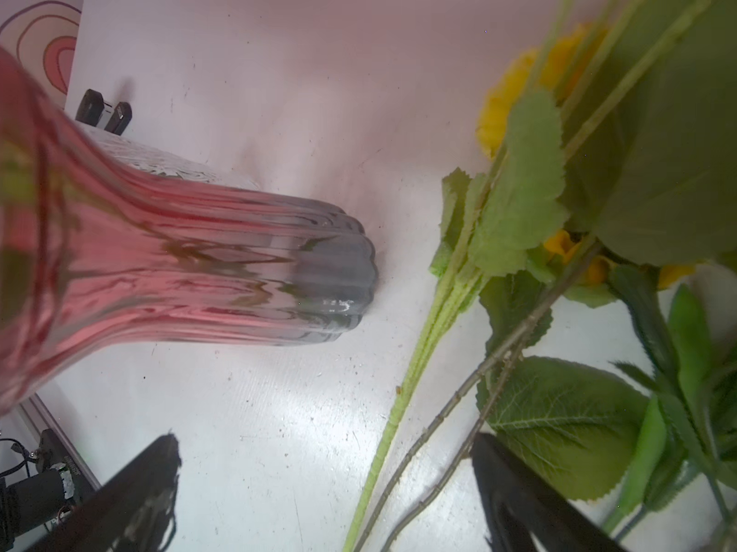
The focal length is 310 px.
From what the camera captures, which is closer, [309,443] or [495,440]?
[495,440]

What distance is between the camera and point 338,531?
25.7 cm

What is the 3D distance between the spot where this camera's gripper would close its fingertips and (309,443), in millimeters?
200

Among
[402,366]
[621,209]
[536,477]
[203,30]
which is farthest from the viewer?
[203,30]

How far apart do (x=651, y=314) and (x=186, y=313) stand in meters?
0.194

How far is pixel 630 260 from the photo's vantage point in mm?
141

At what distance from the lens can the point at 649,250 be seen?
0.446 feet

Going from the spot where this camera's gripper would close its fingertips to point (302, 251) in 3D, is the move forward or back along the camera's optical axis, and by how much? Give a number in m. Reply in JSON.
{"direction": "forward", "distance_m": 0.075}

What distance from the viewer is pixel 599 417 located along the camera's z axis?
189 mm

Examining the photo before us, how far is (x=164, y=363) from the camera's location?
0.347 m

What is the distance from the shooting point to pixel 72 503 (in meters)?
0.395

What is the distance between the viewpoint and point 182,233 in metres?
0.108

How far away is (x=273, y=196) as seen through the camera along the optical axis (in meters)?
0.165

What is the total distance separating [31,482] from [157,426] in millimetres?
244

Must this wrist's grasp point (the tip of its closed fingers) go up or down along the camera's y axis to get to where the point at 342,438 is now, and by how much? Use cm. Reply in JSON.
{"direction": "down", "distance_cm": 7.6}

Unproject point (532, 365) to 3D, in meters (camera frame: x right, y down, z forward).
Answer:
(0.100, 0.052, 0.208)

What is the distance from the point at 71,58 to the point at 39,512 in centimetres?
69.7

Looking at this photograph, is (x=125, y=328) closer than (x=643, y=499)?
Yes

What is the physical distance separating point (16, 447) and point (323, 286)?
0.718m

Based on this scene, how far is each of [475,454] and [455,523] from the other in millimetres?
169

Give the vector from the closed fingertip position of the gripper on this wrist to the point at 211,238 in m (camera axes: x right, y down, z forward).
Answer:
(-0.053, -0.065, 0.027)

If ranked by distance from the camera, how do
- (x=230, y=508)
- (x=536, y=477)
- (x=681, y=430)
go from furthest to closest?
(x=230, y=508) → (x=681, y=430) → (x=536, y=477)

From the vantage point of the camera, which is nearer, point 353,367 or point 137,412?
point 353,367

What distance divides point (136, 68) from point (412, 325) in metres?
0.494

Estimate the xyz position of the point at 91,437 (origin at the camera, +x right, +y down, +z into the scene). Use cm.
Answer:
(-40.4, 22.0, 40.0)

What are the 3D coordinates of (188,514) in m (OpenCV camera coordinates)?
(-0.202, 0.250, 0.322)

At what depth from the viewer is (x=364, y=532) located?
248 millimetres
